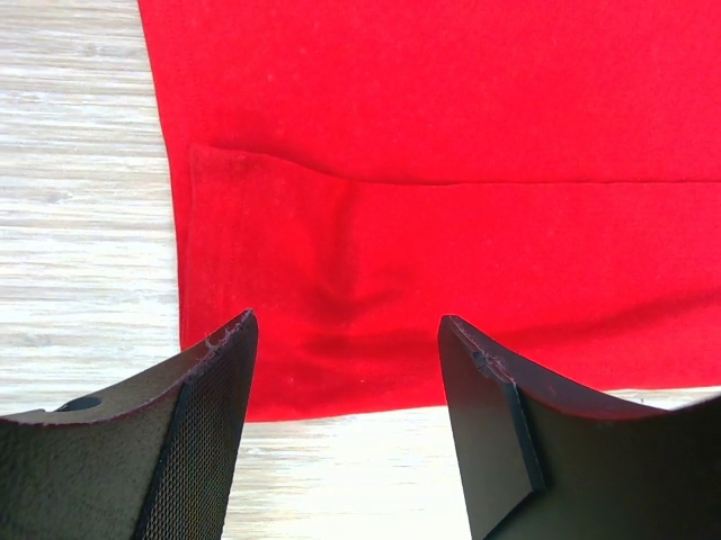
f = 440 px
The depth of the surface at [157, 224] is 211 millimeters.
The depth of the surface at [68, 64] is 203 millimeters.
The depth of the surface at [522, 120] is 219 millimeters.
The depth of the surface at [94, 259] is 210 millimeters.
The depth of the surface at [466, 415] is 116 millimeters.
The depth of the surface at [424, 228] is 219 millimeters.
The distance from the surface at [522, 120] to the surface at [263, 34] is 133 millimeters.
The estimated depth of the surface at [263, 34] from the camera is 208 millimeters.
